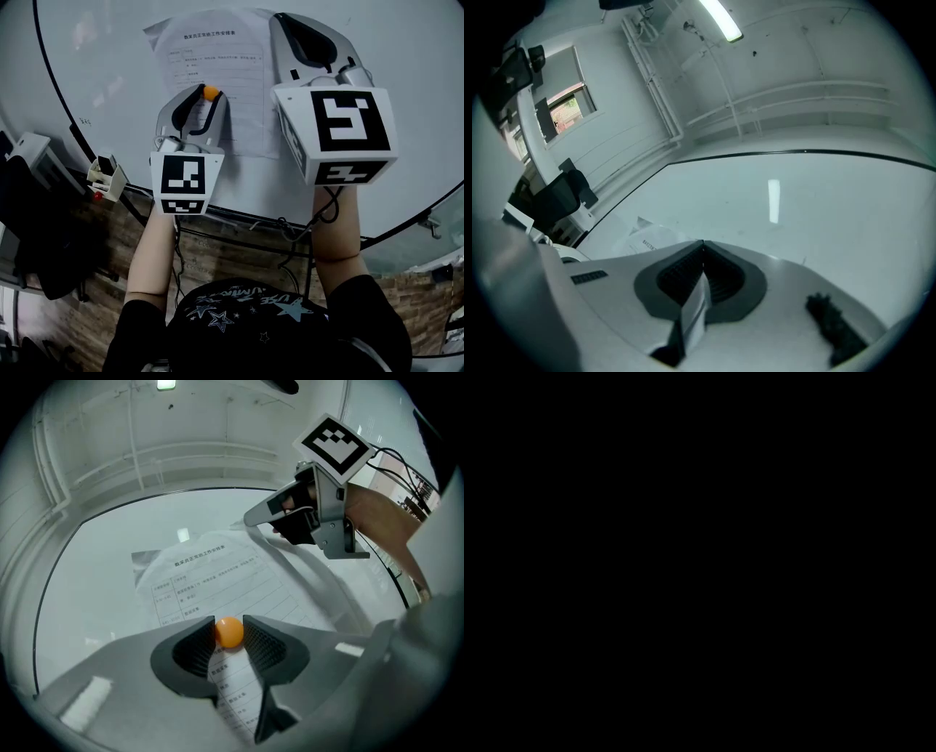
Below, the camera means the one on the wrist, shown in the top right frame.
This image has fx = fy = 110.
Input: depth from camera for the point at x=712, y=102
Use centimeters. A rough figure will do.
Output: 205cm
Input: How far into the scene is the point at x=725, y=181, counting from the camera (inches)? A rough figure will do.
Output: 9in
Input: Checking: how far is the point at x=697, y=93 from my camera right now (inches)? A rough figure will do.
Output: 82in
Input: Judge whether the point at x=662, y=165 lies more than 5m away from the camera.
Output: No
